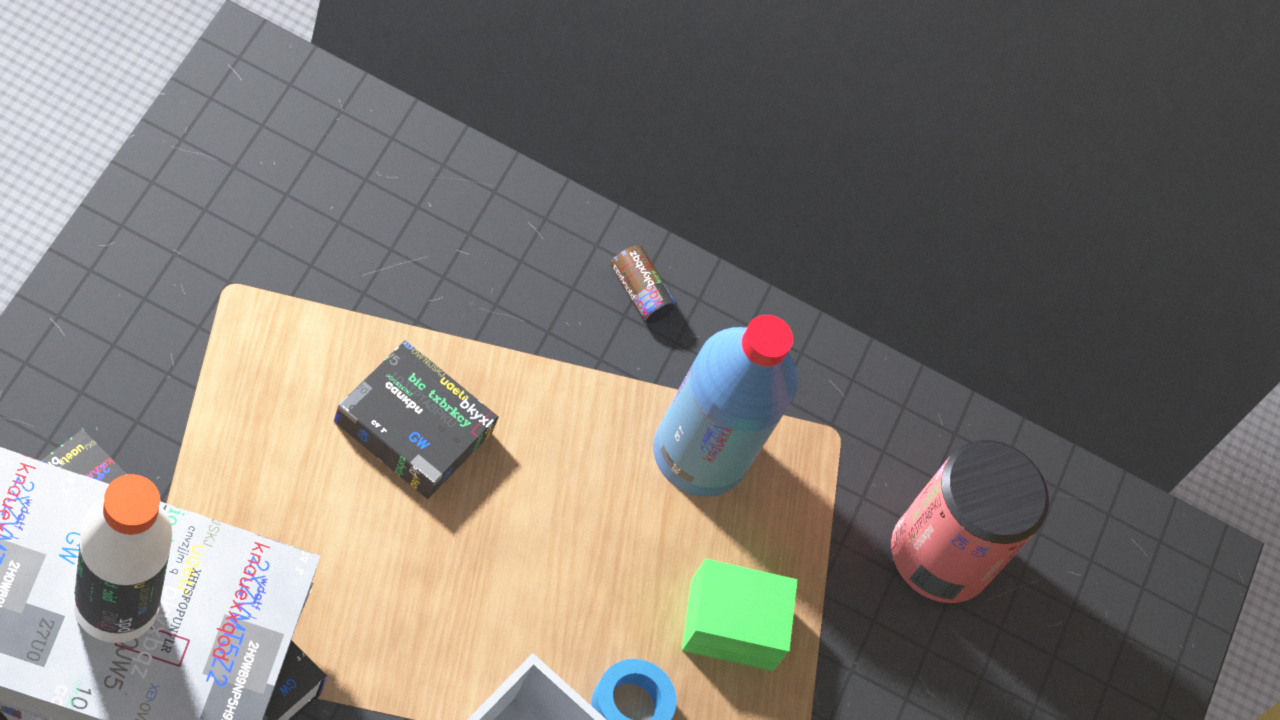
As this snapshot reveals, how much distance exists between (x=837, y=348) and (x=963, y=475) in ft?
0.619

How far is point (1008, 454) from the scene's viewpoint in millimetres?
1632

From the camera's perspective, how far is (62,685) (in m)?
1.441

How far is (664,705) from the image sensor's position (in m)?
1.590

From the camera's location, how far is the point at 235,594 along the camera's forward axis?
1492 millimetres

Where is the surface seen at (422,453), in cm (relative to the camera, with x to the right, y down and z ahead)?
(-14.2, 6.1, 162.5)

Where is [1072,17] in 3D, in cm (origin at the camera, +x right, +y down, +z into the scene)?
(31.2, -24.7, 179.8)

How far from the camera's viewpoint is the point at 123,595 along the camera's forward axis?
55.05 inches

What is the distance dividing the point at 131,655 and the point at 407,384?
28.3 centimetres

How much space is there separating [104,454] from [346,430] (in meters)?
0.165

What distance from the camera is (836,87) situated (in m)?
1.965

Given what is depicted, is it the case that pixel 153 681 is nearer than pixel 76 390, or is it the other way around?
pixel 153 681

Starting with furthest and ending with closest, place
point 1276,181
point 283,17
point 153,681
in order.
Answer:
point 283,17 → point 1276,181 → point 153,681

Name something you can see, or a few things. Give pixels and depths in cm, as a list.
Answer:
- block (739, 615): 161.3 cm
- can (969, 521): 160.2 cm

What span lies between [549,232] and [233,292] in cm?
23.0

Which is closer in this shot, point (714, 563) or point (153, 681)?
point (153, 681)

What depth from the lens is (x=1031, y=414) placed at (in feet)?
7.219

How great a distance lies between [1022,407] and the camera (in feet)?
7.210
